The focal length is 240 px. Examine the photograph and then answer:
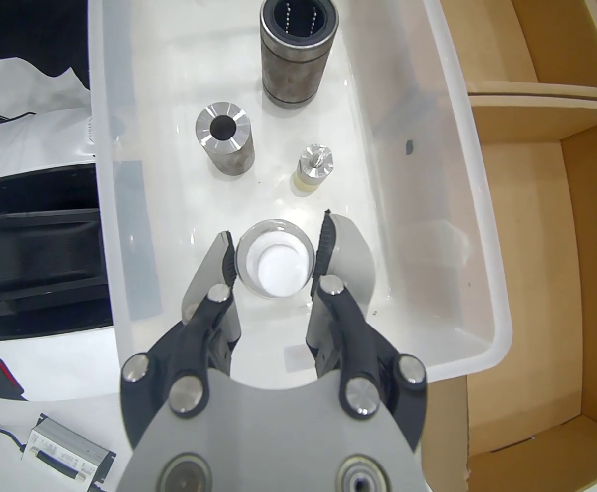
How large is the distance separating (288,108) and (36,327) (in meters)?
0.583

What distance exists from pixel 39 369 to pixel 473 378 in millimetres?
666

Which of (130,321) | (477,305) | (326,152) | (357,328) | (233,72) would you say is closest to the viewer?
(357,328)

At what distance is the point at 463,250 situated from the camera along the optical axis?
13.7 cm

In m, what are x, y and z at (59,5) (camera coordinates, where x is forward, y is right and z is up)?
(0.261, -0.356, 0.358)

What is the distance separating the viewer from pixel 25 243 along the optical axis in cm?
41.4

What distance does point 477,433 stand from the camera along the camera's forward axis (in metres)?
0.228

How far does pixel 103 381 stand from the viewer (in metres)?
0.408

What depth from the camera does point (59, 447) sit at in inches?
22.36

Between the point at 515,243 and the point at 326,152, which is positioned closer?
the point at 326,152

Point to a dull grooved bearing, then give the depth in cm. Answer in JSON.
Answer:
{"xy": [296, 67], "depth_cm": 15.3}

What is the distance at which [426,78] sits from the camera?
0.133 meters

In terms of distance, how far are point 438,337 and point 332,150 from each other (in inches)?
6.61

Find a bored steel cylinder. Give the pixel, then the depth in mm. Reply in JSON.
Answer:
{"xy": [226, 145], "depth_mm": 153}

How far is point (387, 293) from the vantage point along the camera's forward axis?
0.710 feet

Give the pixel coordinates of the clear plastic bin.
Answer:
(470,178)

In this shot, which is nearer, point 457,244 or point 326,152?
point 457,244

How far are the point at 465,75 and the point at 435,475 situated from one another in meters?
0.358

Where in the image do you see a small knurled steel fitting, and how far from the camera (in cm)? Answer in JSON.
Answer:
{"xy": [314, 171], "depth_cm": 16.4}

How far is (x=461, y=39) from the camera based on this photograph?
219 mm

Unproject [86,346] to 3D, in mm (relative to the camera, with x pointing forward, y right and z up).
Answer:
(394, -383, -184)
